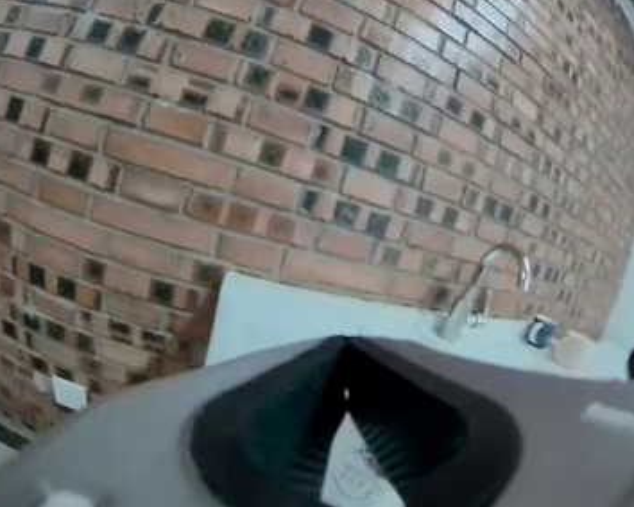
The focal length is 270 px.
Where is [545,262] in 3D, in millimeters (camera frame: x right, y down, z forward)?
(714, 55, 698)

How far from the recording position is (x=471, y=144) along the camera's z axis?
1.696 feet

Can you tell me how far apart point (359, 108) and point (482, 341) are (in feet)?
2.04

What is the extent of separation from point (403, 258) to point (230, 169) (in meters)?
0.39

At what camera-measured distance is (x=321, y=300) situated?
53.2 centimetres

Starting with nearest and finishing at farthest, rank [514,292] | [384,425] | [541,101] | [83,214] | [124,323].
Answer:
[384,425], [83,214], [124,323], [541,101], [514,292]

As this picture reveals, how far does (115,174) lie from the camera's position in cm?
39.4

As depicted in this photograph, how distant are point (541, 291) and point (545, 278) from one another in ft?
0.14

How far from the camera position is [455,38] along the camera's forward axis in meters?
0.43

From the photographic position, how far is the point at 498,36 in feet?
1.47

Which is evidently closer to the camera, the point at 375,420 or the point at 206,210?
the point at 375,420

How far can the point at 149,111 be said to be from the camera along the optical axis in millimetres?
374

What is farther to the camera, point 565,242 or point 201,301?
point 565,242

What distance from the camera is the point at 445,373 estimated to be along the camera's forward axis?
76 mm

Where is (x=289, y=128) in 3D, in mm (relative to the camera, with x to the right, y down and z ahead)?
(-50, -216, 432)

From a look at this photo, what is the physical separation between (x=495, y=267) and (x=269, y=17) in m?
0.78

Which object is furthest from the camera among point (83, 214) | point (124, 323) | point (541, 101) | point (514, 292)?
point (514, 292)

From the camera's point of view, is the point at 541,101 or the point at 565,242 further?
the point at 565,242

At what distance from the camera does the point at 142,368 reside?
515 millimetres

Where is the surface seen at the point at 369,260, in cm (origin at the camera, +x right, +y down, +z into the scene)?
(10.7, 1.6, 54.6)

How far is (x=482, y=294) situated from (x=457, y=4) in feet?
2.28

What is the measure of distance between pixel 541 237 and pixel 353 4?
801 millimetres

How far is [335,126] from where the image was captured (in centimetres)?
44.8
